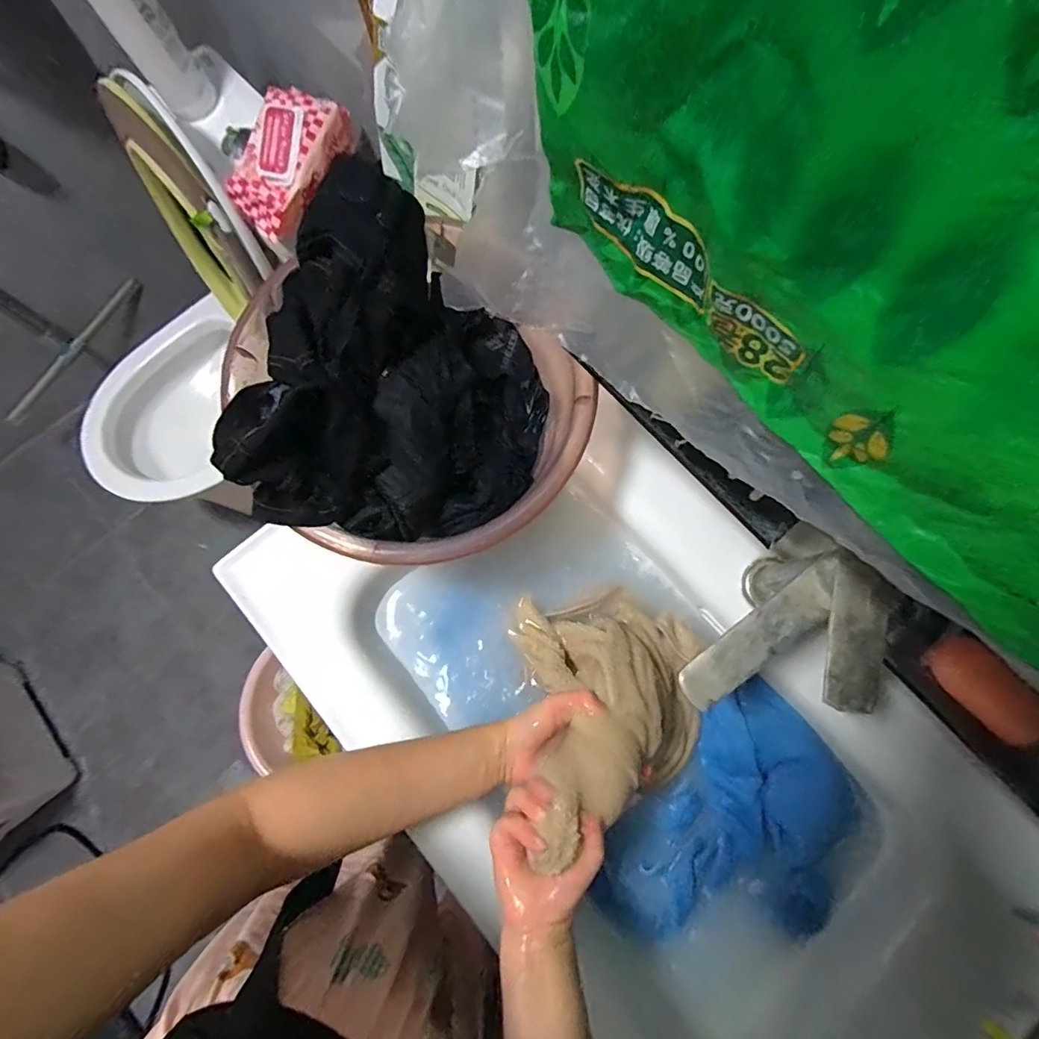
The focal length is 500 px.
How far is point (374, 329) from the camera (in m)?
0.413
